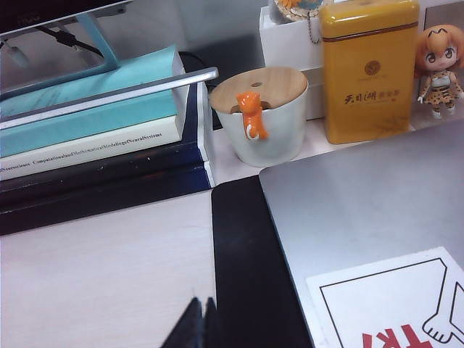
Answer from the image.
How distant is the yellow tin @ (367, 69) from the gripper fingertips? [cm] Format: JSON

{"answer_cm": 29.5}

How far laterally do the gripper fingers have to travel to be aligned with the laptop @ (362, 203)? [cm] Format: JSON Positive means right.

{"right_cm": 10.6}

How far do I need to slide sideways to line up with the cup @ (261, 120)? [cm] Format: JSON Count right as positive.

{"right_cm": 2.8}

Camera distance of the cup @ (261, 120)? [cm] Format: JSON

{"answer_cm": 31.1}

